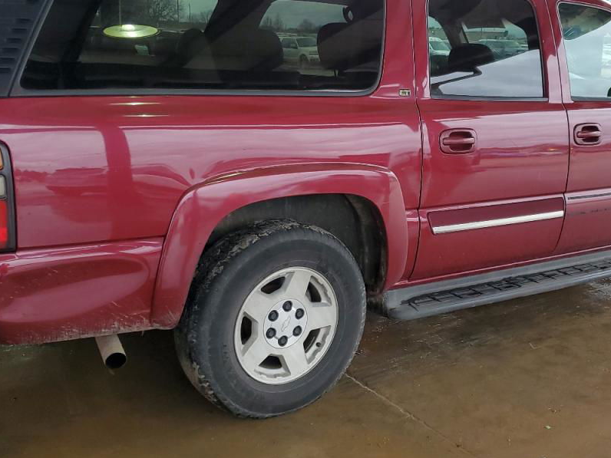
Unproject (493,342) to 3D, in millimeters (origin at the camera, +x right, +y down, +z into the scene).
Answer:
(1007, 608, 3686)

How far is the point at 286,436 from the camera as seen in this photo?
2.80 metres

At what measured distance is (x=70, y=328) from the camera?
94.9 inches

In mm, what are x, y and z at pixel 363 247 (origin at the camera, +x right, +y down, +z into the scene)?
(260, 81, 3078)

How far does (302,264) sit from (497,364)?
1.30m

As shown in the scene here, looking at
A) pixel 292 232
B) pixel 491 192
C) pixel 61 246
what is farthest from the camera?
pixel 491 192

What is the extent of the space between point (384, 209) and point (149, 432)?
4.27ft

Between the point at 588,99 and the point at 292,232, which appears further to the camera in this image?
the point at 588,99

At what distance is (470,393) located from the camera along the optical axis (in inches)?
124

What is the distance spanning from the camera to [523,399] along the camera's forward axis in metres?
3.10

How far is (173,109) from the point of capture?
7.88 feet

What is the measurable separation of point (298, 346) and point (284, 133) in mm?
890

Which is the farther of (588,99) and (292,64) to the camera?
(588,99)

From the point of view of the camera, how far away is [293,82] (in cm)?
275

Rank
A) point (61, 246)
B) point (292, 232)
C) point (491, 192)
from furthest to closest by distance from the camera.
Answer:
point (491, 192) → point (292, 232) → point (61, 246)

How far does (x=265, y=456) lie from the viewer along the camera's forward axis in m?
2.66

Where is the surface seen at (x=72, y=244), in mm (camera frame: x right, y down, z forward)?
(-758, 48, 2298)

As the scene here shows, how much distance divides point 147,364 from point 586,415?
79.5 inches

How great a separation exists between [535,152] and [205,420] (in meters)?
1.95

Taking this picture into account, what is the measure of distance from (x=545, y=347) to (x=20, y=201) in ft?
8.80

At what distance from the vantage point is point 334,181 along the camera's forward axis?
272cm

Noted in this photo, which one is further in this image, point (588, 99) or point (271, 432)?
point (588, 99)

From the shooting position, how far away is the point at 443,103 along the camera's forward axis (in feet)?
9.95
